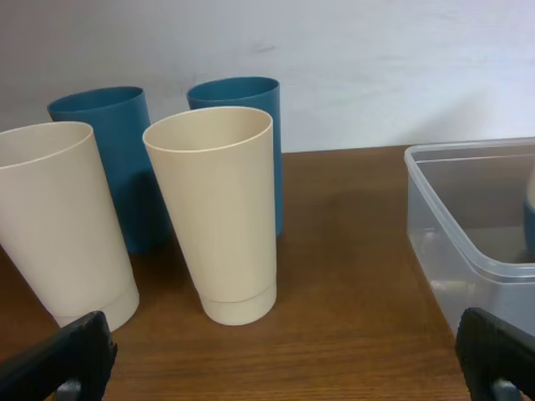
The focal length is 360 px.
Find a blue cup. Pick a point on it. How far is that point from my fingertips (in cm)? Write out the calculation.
Where the fingertips would meet: pixel (285, 329), depth ≈ 9.5 cm
Blue cup: pixel (110, 107), depth ≈ 32.4 cm
Forward = object depth − fingertip depth = 32.4 − 9.5 = 22.9 cm
Right of the fingertips ≈ -16.0 cm
Down from the fingertips ≈ -11.8 cm
Distance = √(forward² + right² + down²) = √(22.9² + (-16.0)² + (-11.8)²) = 30.3 cm
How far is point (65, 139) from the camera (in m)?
0.279
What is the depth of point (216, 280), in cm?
28.0
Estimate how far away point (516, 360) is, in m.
0.072
